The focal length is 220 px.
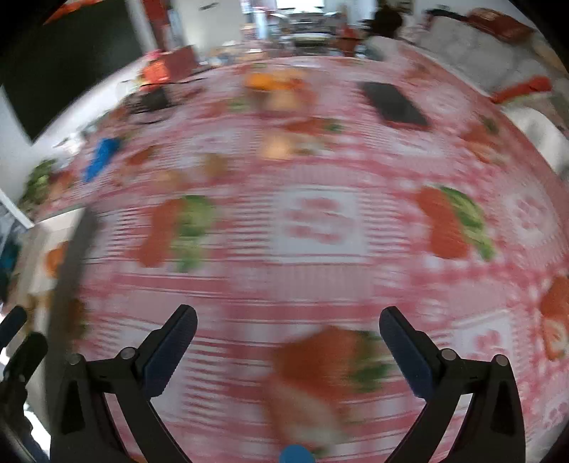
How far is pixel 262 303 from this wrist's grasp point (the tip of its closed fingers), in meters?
0.02

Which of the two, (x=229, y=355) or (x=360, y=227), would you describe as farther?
(x=360, y=227)

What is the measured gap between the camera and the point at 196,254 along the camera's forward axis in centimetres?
16.0

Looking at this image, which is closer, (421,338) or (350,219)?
(421,338)

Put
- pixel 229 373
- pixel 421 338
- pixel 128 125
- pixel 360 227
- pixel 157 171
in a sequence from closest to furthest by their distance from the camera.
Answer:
1. pixel 421 338
2. pixel 229 373
3. pixel 360 227
4. pixel 157 171
5. pixel 128 125

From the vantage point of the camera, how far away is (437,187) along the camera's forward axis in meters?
0.17

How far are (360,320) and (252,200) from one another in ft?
0.41

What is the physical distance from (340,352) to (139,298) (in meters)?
0.15

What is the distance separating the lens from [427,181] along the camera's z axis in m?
0.17

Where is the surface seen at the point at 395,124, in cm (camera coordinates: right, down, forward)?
(13.8, -15.1, 22.4)

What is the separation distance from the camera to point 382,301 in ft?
0.42

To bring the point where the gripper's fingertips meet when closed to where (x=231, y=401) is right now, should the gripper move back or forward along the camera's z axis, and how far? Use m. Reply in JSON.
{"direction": "back", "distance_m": 0.025}

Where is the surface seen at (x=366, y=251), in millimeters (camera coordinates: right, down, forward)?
(56, 6, 146)

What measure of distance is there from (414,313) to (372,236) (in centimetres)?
6.3

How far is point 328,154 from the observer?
20.1 centimetres

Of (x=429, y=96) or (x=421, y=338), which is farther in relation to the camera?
(x=429, y=96)

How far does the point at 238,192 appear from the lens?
18.7 cm

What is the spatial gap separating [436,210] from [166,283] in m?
0.23

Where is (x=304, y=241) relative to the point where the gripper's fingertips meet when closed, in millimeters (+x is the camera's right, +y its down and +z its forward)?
(11, -38, 25)

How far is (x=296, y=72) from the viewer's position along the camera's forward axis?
9.83 inches

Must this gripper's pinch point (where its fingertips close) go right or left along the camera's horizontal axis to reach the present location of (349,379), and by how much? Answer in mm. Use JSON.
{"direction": "right", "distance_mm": 35}

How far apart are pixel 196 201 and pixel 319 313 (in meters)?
0.14

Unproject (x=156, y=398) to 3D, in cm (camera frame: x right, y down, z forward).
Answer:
(-9.0, 10.8, 10.4)

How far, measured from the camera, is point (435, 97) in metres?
0.26

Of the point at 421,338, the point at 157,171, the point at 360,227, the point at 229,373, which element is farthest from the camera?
the point at 157,171

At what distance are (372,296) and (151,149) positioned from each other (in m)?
0.33

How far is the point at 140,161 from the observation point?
0.814 feet
